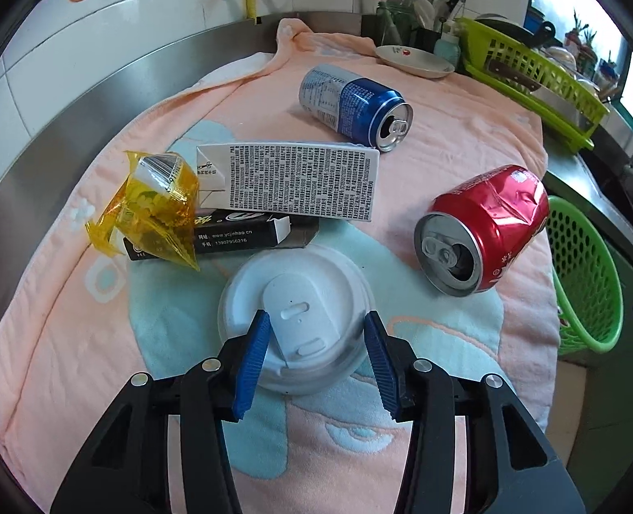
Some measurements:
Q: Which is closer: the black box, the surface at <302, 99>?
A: The black box.
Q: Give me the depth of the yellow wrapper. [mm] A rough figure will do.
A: 100 millimetres.
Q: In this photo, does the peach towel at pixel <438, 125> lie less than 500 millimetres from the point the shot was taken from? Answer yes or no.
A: Yes.
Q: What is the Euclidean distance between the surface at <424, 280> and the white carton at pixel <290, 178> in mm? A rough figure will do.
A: 106 millimetres.
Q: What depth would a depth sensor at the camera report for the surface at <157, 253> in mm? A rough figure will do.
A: 118 millimetres.
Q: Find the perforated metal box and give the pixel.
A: No perforated metal box in view, so I can't say.
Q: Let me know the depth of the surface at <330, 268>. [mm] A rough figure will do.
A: 139 millimetres.
